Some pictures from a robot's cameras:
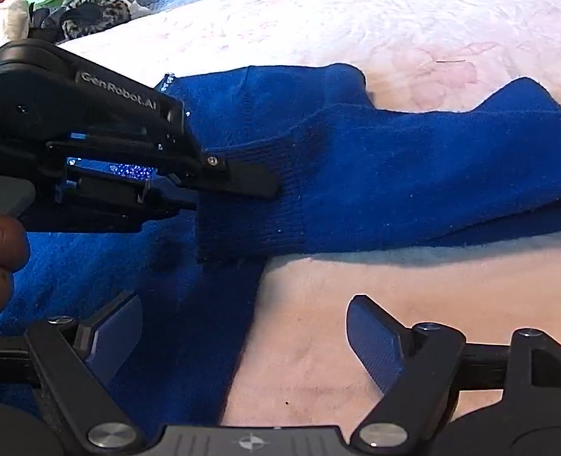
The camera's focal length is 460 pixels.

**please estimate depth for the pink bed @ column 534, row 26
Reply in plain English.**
The depth is 31.8cm.

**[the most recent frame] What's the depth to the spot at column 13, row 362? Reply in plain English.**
It's roughly 7.9cm from the lens.

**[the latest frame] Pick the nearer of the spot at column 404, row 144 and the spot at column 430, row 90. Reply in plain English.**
Closer: the spot at column 404, row 144

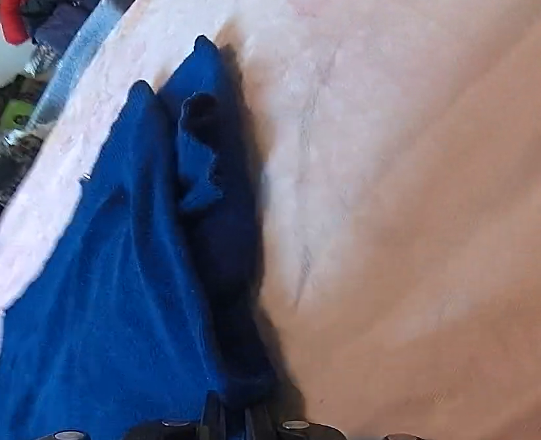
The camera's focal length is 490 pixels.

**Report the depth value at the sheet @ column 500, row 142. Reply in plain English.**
About 11.5cm.

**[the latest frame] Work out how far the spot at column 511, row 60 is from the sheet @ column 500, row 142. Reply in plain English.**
Looks like 2.6cm.

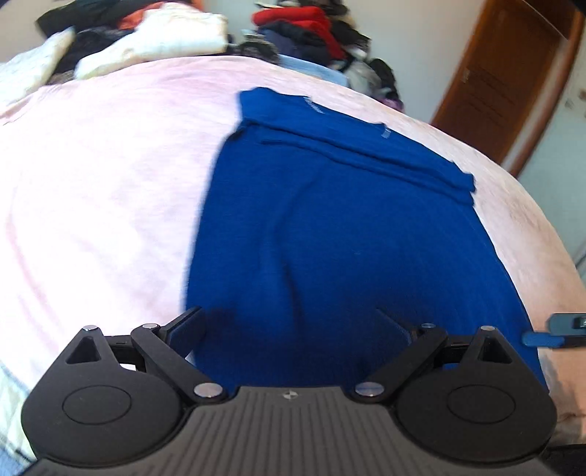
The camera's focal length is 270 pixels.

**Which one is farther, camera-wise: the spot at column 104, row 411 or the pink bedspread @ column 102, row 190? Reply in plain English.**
The pink bedspread @ column 102, row 190 lies farther out.

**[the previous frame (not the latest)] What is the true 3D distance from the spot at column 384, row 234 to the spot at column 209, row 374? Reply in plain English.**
About 6.4cm.

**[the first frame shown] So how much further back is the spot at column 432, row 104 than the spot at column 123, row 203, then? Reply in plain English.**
7.4cm, approximately.

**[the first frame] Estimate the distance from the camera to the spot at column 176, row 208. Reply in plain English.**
Around 22.5cm.

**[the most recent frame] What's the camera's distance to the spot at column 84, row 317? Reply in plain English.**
13.4cm.

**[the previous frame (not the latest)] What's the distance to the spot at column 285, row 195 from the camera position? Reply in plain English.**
About 17.8cm.

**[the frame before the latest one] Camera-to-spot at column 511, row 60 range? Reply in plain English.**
11.9cm.

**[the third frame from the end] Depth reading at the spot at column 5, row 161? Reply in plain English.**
It's roughly 16.0cm from the lens.

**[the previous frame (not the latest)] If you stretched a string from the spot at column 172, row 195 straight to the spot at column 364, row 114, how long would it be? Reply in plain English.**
I'd say 8.9cm.

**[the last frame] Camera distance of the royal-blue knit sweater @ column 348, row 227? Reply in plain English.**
26.6cm or so.

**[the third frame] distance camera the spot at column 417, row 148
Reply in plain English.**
Close to 51.6cm.

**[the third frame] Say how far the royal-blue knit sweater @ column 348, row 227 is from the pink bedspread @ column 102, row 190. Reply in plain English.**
Estimated: 24.2cm.

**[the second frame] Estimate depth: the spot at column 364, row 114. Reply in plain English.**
I'd estimate 15.9cm.

